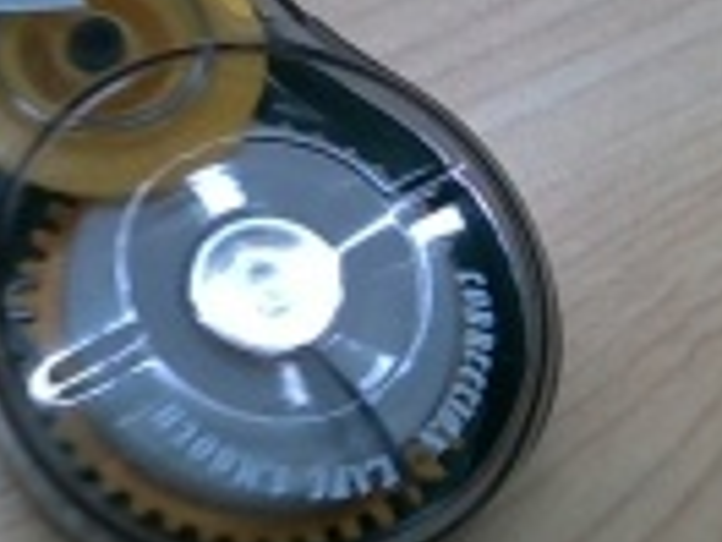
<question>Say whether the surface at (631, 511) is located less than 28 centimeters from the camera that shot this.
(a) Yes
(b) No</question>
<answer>a</answer>
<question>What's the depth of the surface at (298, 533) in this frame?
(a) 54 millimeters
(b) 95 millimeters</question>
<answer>b</answer>
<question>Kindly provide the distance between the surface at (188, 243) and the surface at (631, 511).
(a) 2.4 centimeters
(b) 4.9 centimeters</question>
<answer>b</answer>
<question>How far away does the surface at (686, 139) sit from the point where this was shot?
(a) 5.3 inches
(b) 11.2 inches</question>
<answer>a</answer>
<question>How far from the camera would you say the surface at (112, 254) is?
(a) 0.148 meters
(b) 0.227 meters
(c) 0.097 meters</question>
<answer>c</answer>
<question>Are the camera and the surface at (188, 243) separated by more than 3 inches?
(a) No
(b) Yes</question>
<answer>b</answer>
